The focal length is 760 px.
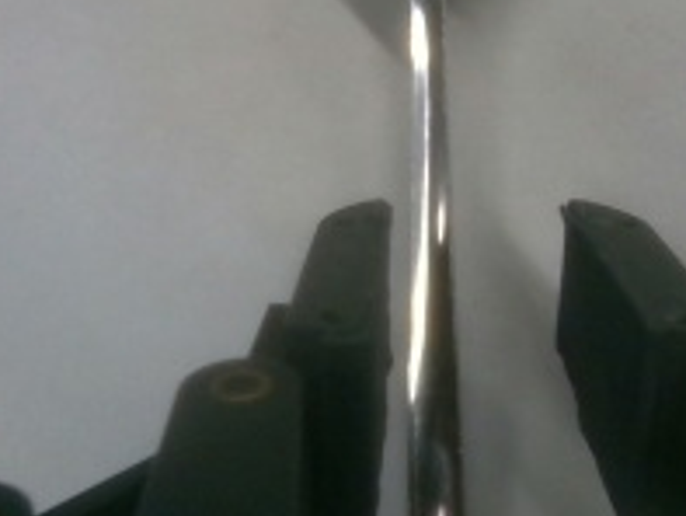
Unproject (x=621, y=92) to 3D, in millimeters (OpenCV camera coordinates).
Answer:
(48, -29, 125)

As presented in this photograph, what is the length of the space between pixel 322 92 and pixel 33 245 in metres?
0.057

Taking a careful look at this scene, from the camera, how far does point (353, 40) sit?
0.445 feet

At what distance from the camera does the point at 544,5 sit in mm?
131

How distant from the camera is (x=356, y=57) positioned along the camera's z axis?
5.31 inches

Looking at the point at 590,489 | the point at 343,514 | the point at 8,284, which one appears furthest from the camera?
the point at 8,284

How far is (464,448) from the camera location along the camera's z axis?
117 millimetres

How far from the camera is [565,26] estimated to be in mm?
130

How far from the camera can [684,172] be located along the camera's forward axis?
12.1 centimetres

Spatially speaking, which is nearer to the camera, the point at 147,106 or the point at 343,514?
the point at 343,514

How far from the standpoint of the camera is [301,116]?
0.440 ft

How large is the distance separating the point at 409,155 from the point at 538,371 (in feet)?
0.138

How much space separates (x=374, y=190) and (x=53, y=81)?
6.4 cm

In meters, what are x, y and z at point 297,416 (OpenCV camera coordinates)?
(-0.004, 0.013, 0.066)

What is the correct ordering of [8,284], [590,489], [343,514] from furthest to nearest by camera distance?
1. [8,284]
2. [590,489]
3. [343,514]

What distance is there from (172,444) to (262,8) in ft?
0.324

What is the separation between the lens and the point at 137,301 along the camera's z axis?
13.2 centimetres

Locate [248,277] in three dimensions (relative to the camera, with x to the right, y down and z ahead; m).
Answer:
(-0.015, 0.003, 0.129)

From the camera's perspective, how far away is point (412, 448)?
4.63 inches

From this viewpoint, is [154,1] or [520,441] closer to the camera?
[520,441]

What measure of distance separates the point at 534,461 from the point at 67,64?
0.109m

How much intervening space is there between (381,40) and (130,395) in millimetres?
74
